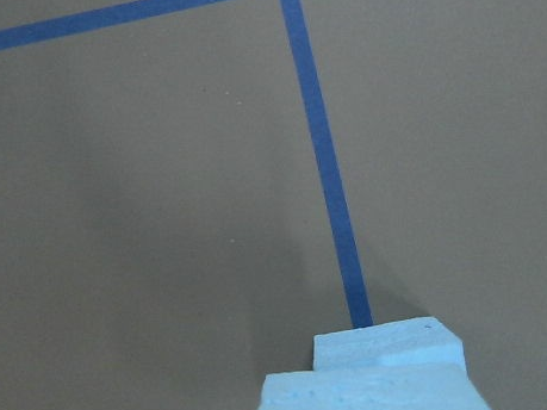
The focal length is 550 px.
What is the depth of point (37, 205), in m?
0.270
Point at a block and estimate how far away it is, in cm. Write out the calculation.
Position in the image: (424, 404)
Opposite edges: (261, 404), (485, 404)
Size in pixels = 485 - 261 = 224 px
True size ≈ 5.9 cm
Depth = focal length * true size / size in pixels = 550 * 5.9 / 224 = 14.5 cm
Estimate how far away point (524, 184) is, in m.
0.278
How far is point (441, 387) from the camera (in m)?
0.151
